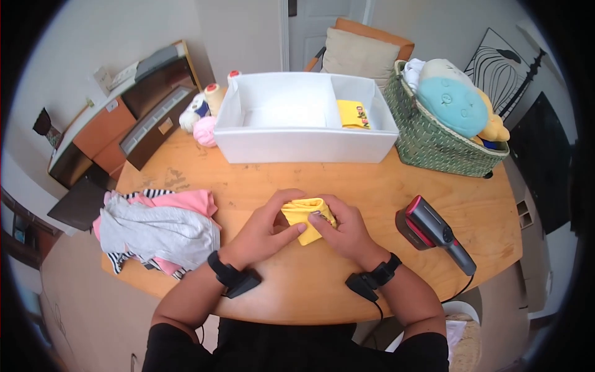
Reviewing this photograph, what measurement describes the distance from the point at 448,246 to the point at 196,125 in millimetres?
626

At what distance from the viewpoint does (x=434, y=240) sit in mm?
296

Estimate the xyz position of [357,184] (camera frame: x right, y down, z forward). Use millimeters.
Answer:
(147, -6, 419)

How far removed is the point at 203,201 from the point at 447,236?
0.498m

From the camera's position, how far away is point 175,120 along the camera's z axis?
46.7 centimetres

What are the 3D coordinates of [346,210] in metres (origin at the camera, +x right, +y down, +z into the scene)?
(0.083, 0.036, 0.287)

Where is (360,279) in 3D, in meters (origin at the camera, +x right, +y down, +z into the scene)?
(0.120, 0.165, 0.299)

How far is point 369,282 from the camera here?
29.1 cm

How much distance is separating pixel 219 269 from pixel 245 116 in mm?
407

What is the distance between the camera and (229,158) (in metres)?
0.417

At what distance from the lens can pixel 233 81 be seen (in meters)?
0.413

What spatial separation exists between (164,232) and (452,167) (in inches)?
27.71

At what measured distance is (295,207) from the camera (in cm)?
29.9

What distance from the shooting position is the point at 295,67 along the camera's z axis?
1.351 m

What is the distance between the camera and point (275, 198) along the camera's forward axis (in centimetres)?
29.1

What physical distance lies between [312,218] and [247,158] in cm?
20.9

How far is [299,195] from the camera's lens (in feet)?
1.006
